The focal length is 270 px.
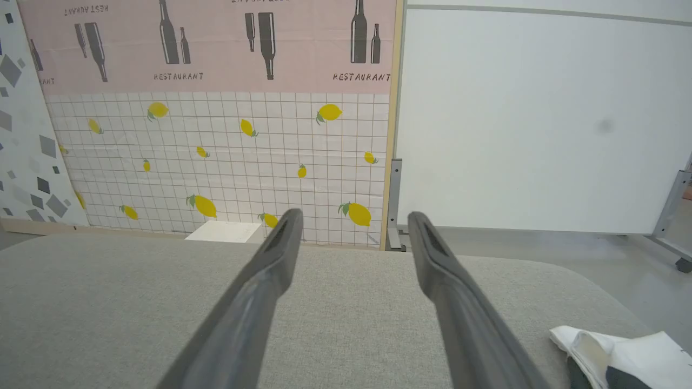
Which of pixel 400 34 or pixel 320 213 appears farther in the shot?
pixel 320 213

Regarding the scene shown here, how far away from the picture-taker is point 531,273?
0.419m

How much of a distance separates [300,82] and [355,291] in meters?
0.691

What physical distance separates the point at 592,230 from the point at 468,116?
73.2 centimetres

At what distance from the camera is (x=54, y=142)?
0.984 metres

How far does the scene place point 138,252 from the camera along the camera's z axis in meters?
0.450

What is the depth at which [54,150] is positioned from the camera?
99.6 centimetres

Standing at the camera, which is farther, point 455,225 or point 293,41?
point 455,225

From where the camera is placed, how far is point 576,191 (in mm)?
1027

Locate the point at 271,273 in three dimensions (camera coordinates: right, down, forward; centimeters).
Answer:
(-2.1, 2.3, 7.7)

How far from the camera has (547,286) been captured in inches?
15.17

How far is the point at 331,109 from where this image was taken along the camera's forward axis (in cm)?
84.5

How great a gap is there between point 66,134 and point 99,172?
0.599 feet

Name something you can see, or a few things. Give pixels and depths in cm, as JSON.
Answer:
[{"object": "white board", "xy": [540, 119], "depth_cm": 95.1}, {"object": "garment", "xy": [627, 354], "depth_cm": 22.7}]

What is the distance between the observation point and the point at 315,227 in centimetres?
100.2

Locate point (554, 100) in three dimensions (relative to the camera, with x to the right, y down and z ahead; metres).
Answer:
(0.747, -0.337, 0.925)

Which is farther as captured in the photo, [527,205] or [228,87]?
[527,205]

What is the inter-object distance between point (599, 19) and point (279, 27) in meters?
1.046
